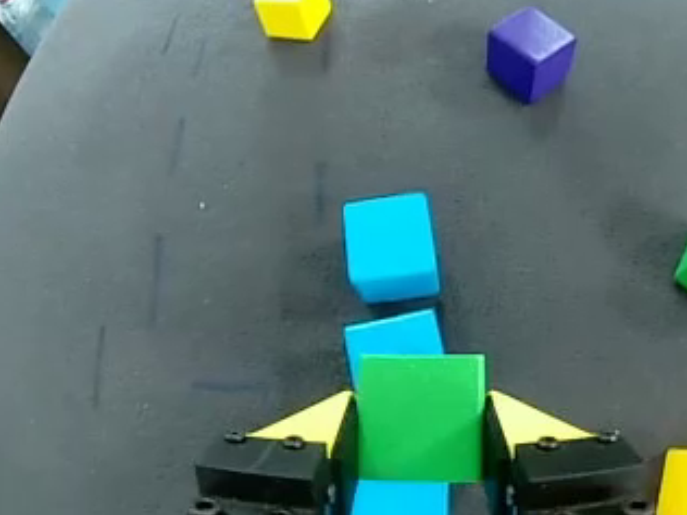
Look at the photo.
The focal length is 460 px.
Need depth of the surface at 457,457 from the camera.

9.6 centimetres

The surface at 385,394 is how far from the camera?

10.4 centimetres

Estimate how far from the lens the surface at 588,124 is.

18.8 centimetres

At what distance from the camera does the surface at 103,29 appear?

30.9 centimetres

